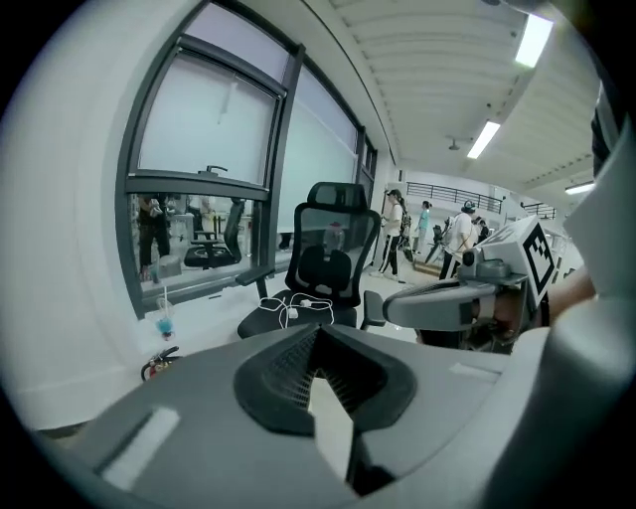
How far does the camera sit from the spot at column 372, row 125? A rough figure will do.
Roughly 204 centimeters from the viewpoint.
how far away is the spot at column 386, row 164 from the spot at column 271, row 250
A rough figure will do.
About 321 centimeters apart.
What's the distance from my viewpoint to the spot at column 275, row 123? A rough figure will do.
Estimated at 89 centimeters.
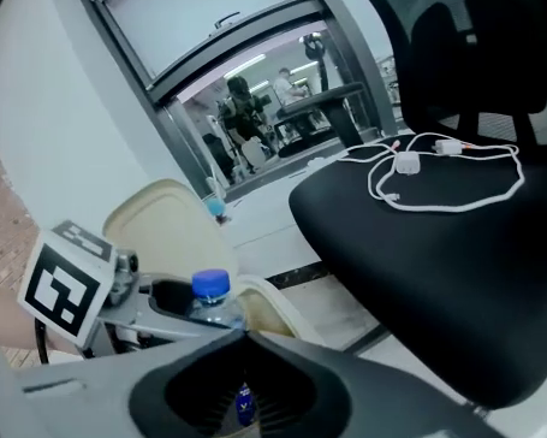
How far does the camera sit from the spot at column 290, row 306? A rough figure will do.
Roughly 24 centimeters from the viewpoint.
how far away is the spot at column 154, row 244 from the spot at column 351, row 332
A rough figure will do.
About 61 centimeters apart.
What's the distance from my viewpoint to the spot at column 149, row 229? A rough figure will do.
Estimated at 26 centimeters.
